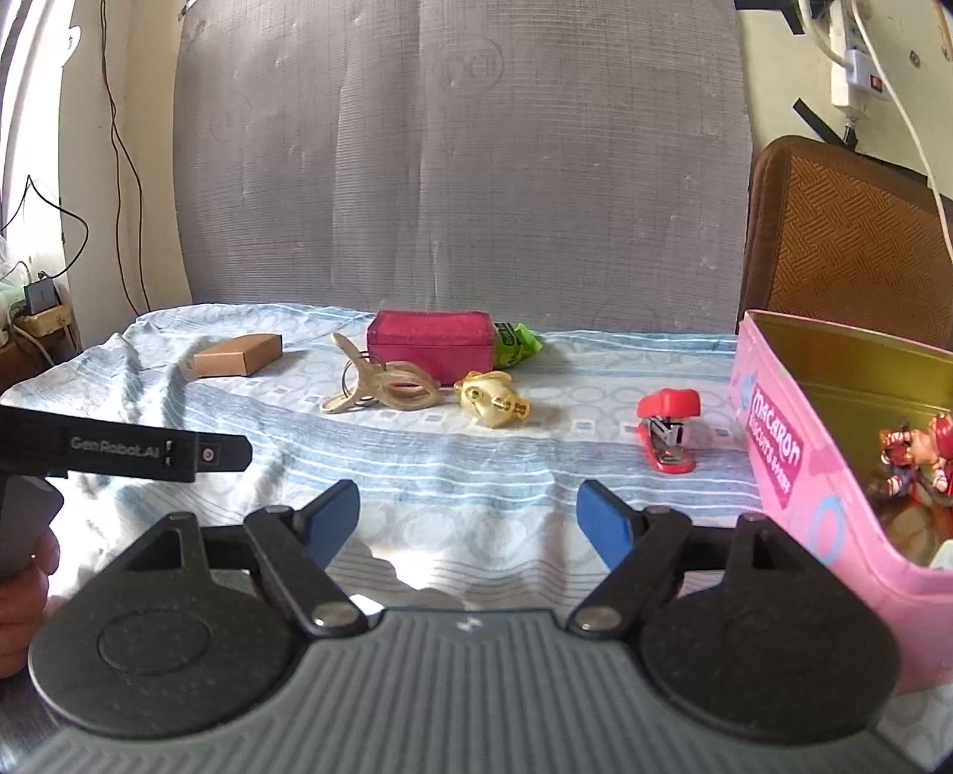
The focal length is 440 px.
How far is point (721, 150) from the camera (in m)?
0.349
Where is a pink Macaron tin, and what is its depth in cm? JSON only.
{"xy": [793, 471], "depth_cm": 16.3}
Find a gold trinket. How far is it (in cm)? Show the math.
Pixel: (492, 398)
Endpoints: (470, 416), (513, 384)
Apparent size = √((513 - 470)² + (416 - 384)²) = 54 px
Real size ≈ 3.7 cm
Depth = focal length × real size / apparent size = 440 × 3.7 / 54 = 30.1 cm
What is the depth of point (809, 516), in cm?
13.5
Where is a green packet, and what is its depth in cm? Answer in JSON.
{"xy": [516, 344], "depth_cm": 38.9}
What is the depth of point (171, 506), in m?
0.201
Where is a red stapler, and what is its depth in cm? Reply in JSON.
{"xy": [666, 430], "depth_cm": 24.1}
